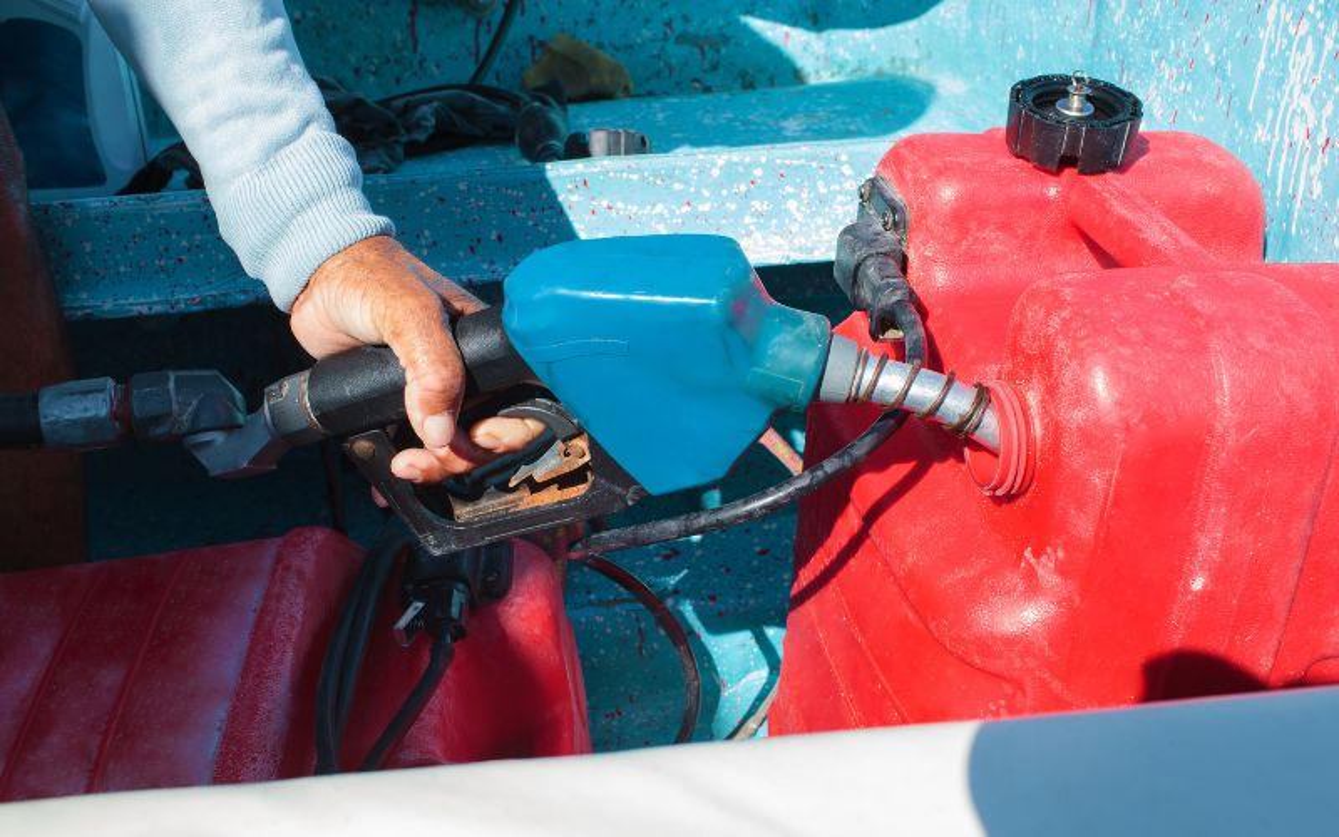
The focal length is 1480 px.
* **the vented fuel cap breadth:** 6.6 centimeters.
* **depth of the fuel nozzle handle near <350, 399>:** 67.8 centimeters.
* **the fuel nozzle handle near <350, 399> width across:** 3.6 centimeters.
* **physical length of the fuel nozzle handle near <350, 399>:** 15.3 centimeters.
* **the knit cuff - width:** 7.8 centimeters.
